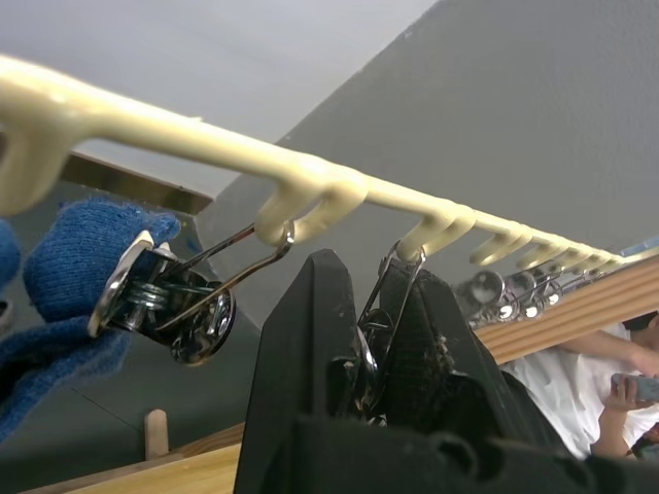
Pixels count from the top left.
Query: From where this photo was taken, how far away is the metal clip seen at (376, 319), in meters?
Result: Approx. 0.085 meters
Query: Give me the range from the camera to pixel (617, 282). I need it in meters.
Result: Approx. 0.400 meters
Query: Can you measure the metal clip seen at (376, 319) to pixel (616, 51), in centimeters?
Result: Approx. 78.2 centimeters
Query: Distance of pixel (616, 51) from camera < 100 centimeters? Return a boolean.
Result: True
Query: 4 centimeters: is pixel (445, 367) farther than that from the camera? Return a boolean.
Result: True
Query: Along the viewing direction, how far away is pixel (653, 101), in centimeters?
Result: Approx. 59.3 centimeters
